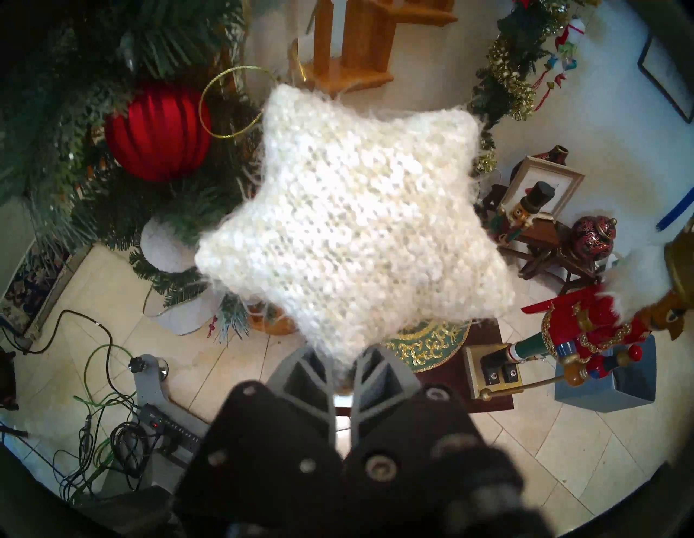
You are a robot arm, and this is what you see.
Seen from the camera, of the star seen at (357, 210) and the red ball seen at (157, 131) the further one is the red ball.
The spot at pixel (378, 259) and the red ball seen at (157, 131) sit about 16 cm from each other.
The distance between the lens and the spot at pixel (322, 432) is 7 cm.
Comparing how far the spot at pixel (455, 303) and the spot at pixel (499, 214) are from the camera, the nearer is the spot at pixel (455, 303).
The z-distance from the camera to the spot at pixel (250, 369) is 101 cm.
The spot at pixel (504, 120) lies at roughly 92 cm from the camera.
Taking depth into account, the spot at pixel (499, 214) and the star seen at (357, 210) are 41 cm apart.
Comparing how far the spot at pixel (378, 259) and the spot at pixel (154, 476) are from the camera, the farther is the spot at pixel (154, 476).
